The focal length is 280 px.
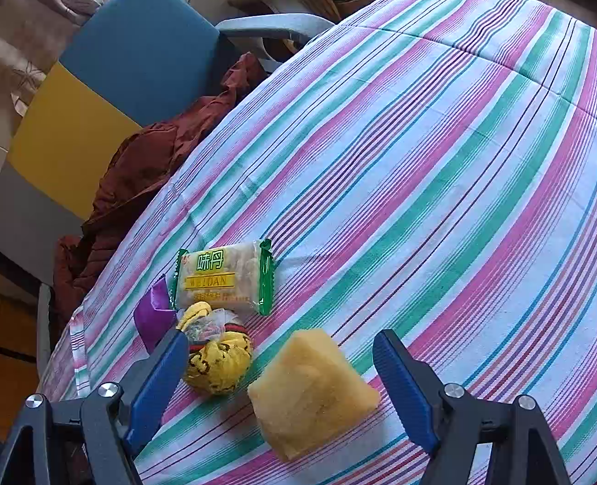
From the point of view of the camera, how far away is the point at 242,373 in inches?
6.81

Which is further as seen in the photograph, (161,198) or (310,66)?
(161,198)

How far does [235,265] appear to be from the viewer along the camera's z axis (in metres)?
0.211

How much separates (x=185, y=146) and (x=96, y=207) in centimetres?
24.3

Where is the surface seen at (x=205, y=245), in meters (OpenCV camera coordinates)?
(-0.092, 0.003, 0.268)

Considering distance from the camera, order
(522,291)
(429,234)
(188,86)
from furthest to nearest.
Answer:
(188,86) → (429,234) → (522,291)

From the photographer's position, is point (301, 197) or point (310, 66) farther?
point (310, 66)

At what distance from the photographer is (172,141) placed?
450mm

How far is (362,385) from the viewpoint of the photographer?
12.4 cm

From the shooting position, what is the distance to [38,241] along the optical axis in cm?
71.3

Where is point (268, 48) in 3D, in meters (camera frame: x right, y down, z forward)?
(-0.110, -0.818, 0.979)

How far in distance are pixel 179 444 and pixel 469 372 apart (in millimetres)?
239

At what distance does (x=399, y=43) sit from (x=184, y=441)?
45.9 centimetres

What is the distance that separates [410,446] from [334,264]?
12.8 cm

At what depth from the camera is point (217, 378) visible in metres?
0.158

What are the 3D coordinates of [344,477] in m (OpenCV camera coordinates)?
(0.031, 0.141, 0.125)

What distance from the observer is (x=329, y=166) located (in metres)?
0.229

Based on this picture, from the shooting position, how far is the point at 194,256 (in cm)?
24.1

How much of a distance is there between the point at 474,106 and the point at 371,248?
0.490 feet

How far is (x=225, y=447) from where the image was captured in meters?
0.171

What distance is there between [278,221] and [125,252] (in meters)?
0.265

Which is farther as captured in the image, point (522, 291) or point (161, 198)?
point (161, 198)

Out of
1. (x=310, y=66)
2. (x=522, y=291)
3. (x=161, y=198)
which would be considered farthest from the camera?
(x=161, y=198)
